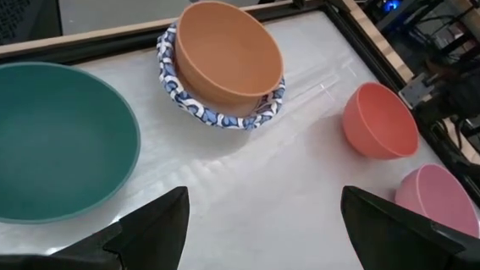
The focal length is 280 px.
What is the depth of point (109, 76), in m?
0.371
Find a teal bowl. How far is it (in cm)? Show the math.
Location: (54, 133)
Edge pixels: (53, 64), (53, 220)
Apparent size = 220 - 64 = 156 px
Physical size ≈ 15.1 cm
Depth = focal length × physical size / apparent size = 280 × 15.1 / 156 = 27.1 cm
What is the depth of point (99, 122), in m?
0.305
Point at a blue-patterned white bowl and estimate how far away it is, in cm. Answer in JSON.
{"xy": [268, 107], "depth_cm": 38.6}
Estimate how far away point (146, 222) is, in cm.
7.4
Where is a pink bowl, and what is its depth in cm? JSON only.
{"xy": [430, 193], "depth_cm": 52.9}
